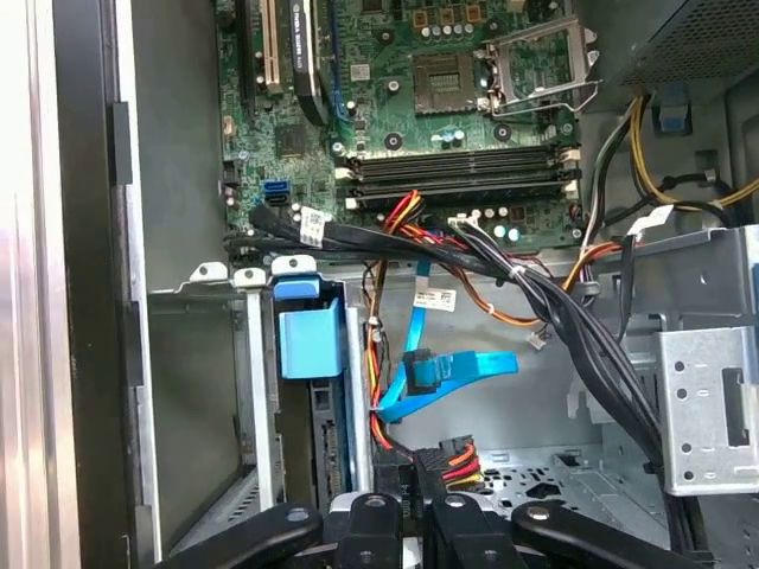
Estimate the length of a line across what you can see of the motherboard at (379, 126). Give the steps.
Real size ≈ 24.5 cm
Edges: (222, 126), (576, 126)
Apparent size = 576 - 222 = 354 px
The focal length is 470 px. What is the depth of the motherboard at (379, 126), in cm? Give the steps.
Depth = focal length * real size / apparent size = 470 * 24.5 / 354 = 32.5 cm
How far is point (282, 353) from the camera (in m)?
0.183
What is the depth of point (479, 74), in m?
0.324
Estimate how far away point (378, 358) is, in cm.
27.3
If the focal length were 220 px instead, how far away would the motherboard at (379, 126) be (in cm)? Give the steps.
Depth = focal length * real size / apparent size = 220 * 24.5 / 354 = 15.2 cm
